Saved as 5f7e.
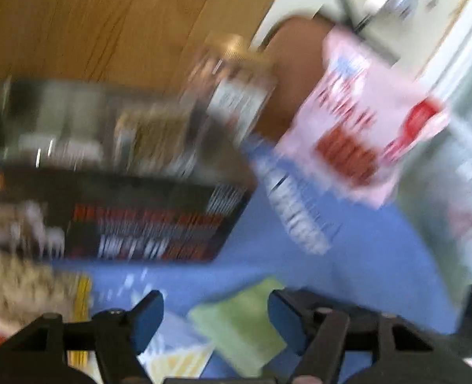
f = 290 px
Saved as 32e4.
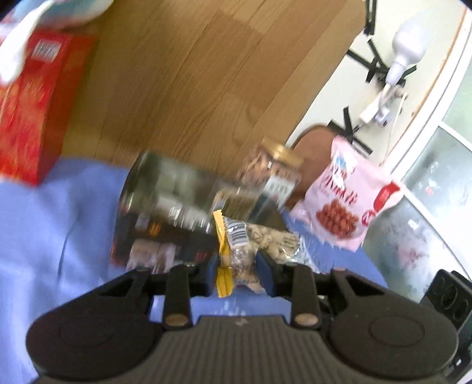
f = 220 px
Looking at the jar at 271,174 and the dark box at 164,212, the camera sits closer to the dark box.
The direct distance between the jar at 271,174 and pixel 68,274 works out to 334 mm.
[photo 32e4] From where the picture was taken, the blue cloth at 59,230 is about 179 mm away.
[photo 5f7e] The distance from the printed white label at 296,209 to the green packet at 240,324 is 209 mm.
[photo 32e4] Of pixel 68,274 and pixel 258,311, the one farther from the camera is pixel 258,311.
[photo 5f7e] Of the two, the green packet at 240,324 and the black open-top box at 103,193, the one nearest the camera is the black open-top box.
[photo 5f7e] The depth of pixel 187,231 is 199 mm.
